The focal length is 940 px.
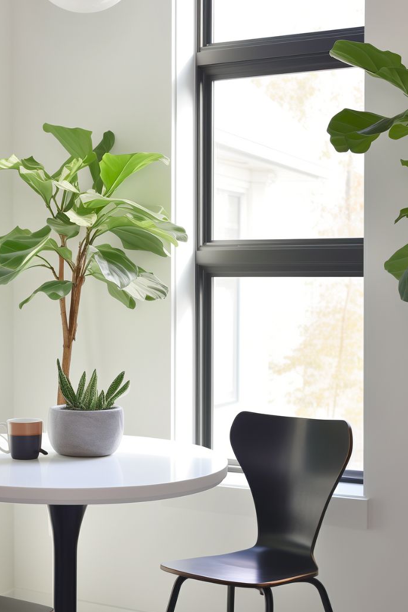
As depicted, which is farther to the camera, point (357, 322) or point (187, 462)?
point (357, 322)

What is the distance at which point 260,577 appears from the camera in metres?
2.60

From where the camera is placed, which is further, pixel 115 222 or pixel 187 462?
pixel 115 222

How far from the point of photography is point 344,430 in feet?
9.40

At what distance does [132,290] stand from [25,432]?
0.65 m

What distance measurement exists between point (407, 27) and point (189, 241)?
1053 millimetres

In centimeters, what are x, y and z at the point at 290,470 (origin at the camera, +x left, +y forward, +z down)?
(-26, 295, 51)

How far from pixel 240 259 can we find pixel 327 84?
0.68 m

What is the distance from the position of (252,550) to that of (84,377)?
2.51 feet

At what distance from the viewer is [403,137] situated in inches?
115

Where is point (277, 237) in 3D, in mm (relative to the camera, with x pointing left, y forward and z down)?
(-261, 3403, -248)

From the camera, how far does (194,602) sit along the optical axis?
3.29m

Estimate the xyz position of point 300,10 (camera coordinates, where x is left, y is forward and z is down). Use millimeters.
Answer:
(-339, 3336, -1044)

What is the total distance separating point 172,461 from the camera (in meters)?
2.54

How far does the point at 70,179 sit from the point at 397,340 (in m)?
1.19

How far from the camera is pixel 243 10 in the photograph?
344 cm

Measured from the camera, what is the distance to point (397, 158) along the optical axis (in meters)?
2.98

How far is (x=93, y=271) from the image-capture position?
10.2 ft

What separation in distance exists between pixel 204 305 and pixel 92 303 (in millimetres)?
416

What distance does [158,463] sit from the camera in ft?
8.26

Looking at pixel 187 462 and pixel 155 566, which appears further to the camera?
pixel 155 566
